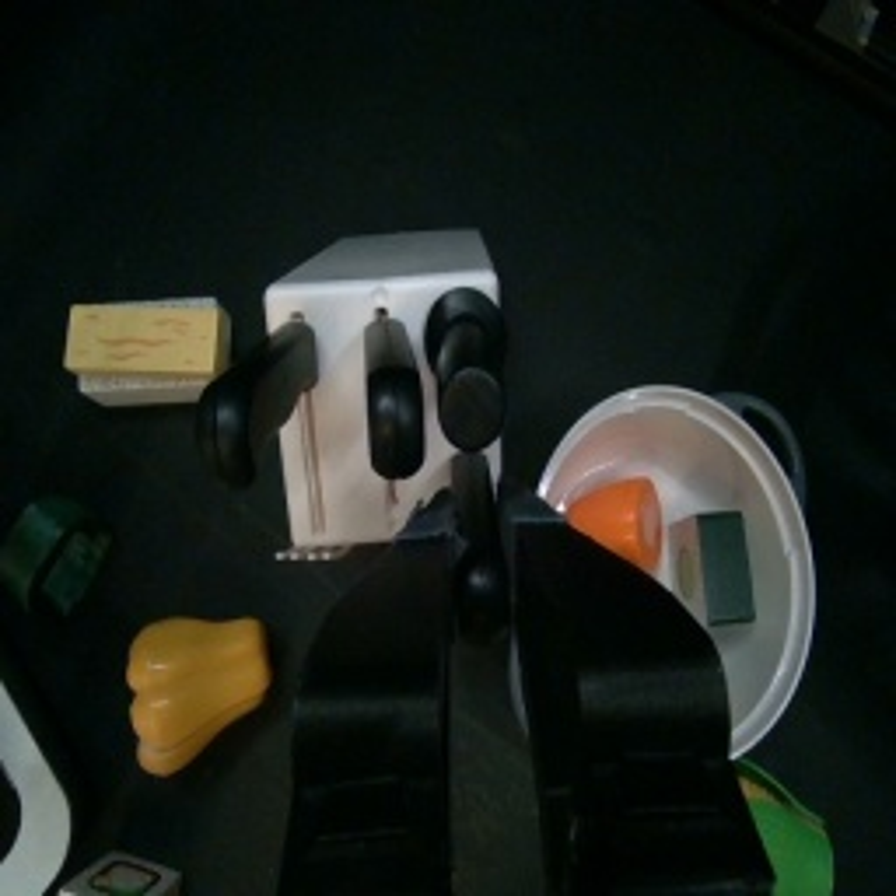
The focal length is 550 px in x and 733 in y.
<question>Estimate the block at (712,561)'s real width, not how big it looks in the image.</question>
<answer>Something like 3.5 cm.</answer>
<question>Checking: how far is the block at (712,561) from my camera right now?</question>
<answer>It's roughly 24.6 cm from the lens.</answer>
